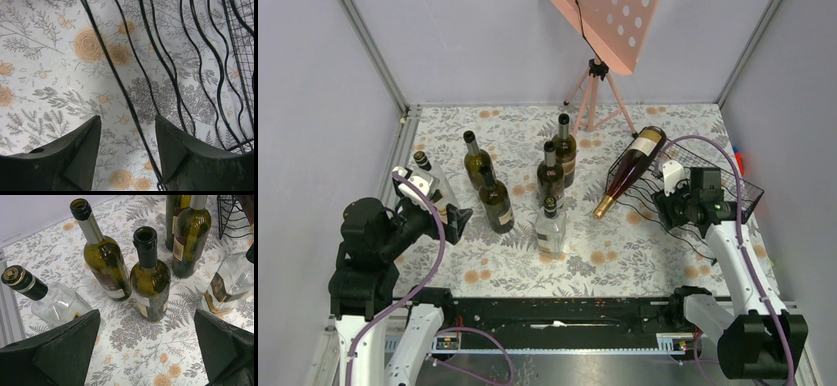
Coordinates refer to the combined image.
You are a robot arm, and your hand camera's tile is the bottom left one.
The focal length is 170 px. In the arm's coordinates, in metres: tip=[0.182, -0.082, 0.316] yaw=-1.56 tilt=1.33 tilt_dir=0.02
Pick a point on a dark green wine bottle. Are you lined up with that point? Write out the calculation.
Dark green wine bottle: at (150, 283)
Spot straight below the gripper: (155, 354)
Gap right in the picture ≈ -0.001 m
Gap up in the picture ≈ 0.089 m
Picture right, in the arm's axes = (cos(yaw), sin(yaw)) = (cos(-1.56), sin(-1.56)) = (0.011, -1.000)
Picture up, in the arm's axes = (-sin(yaw), cos(yaw)) = (1.000, 0.011)
Move = gap right × picture right + gap up × picture up = -0.001 × (0.011, -1.000) + 0.089 × (1.000, 0.011) = (0.089, 0.002) m
New position = tip + move = (0.182, -0.082) + (0.089, 0.002) = (0.271, -0.080) m
Distance to move = √(0.089² + 0.002²) = 0.089 m
Lined up (within 0.02 m)? 0.089 ≥ 0.02, so no
